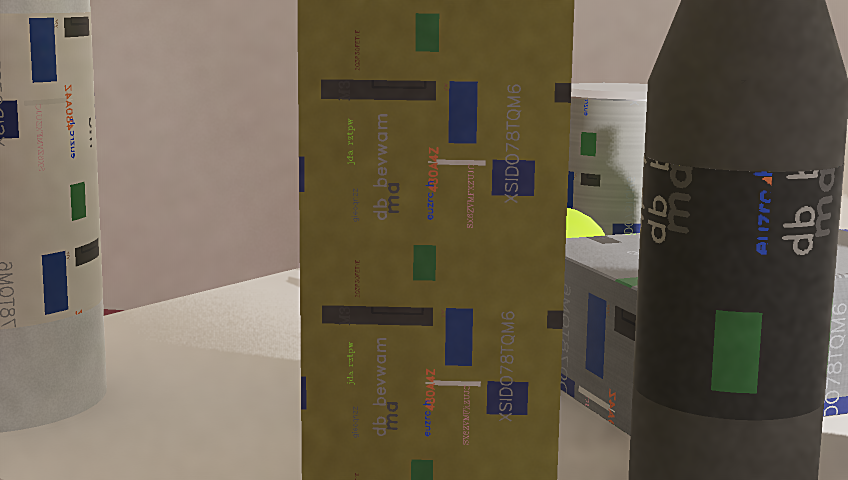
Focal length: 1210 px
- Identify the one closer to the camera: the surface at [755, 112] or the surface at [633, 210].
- The surface at [755, 112]
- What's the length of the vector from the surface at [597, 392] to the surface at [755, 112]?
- 6.6 inches
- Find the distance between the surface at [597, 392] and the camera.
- 18.8 inches
